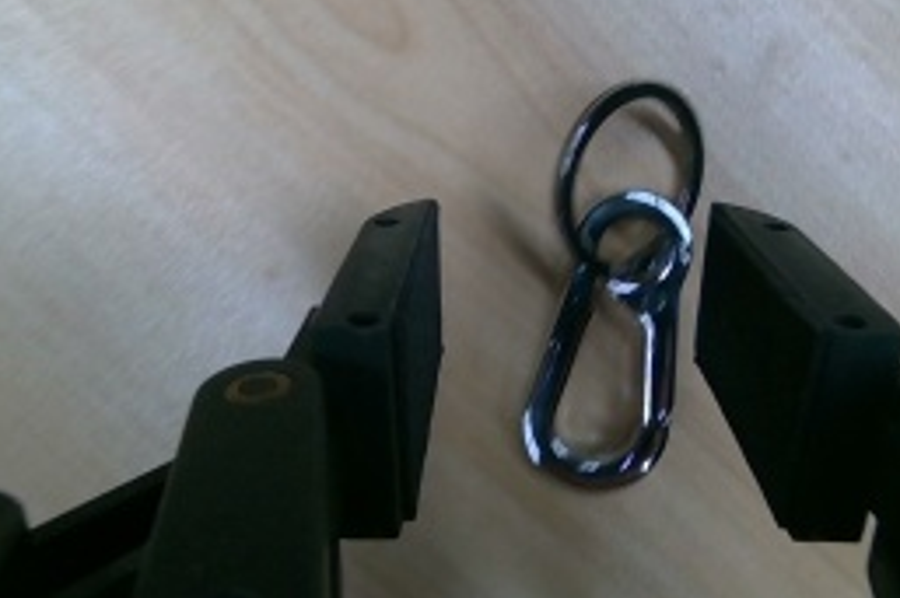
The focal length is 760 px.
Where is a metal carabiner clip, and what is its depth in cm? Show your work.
Pixel: (642, 281)
Endpoints: (587, 485), (645, 84)
Span in pixels = √((645 − 587)² + (485 − 84)²) = 405 px
Actual span ≈ 6.6 cm
Distance from the camera = focal length × actual span ÷ span in pixels = 760 × 6.6 ÷ 405 = 12.4 cm
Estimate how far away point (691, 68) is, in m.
0.12
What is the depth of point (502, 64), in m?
0.12
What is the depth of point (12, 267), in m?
0.11
